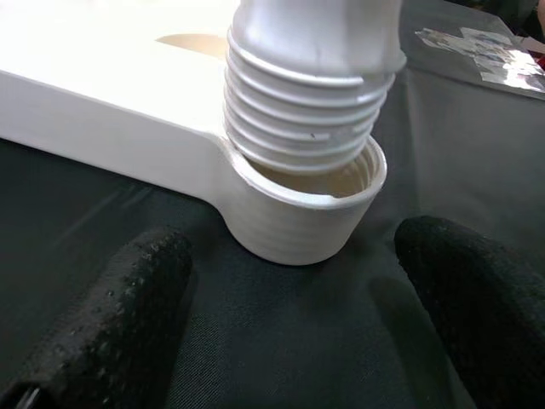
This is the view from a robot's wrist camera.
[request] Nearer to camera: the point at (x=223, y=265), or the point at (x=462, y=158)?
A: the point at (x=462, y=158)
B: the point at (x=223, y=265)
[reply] B
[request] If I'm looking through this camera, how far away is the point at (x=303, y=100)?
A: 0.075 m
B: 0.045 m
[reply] A
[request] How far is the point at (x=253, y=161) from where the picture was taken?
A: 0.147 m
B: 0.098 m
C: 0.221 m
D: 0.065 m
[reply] B
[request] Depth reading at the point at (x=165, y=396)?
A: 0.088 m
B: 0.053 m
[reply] A
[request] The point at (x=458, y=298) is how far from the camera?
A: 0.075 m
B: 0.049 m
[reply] A
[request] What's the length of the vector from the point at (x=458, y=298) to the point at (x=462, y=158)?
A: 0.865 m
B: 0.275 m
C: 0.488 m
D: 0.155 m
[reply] D
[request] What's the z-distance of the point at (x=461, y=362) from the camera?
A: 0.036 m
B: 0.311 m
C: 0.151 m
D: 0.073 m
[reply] D
